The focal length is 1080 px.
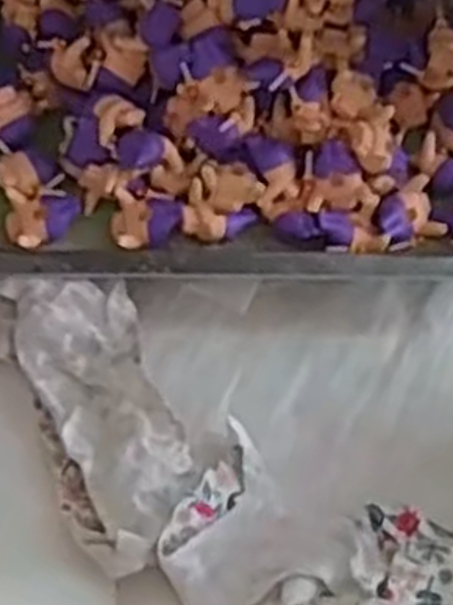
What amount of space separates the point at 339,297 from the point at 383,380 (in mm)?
42

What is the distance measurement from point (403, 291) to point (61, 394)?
155mm

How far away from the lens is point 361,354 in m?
0.453

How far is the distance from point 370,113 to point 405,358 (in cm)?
10.2

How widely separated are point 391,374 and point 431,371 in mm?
17

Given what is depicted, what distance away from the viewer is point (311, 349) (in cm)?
45.2

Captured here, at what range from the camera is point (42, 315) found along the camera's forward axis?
42.5 cm

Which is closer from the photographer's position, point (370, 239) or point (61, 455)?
point (61, 455)

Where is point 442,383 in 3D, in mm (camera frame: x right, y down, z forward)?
(88, 33, 447)

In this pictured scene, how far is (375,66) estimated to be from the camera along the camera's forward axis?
47.9 centimetres

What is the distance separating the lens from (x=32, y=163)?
1.511 ft

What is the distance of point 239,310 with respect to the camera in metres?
0.456

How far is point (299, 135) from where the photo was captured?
0.460 metres

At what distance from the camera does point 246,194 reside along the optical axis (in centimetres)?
45.0

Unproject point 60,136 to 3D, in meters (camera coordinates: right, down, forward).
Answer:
(-0.073, -0.072, 0.470)

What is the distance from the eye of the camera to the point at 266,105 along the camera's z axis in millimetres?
466

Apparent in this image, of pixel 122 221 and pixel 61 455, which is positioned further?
pixel 122 221

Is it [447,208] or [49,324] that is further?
[447,208]

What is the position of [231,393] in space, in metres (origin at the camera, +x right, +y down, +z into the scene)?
(0.002, 0.036, 0.436)

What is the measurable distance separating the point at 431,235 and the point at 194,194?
10.2 centimetres

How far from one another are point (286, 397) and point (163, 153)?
11.4 centimetres
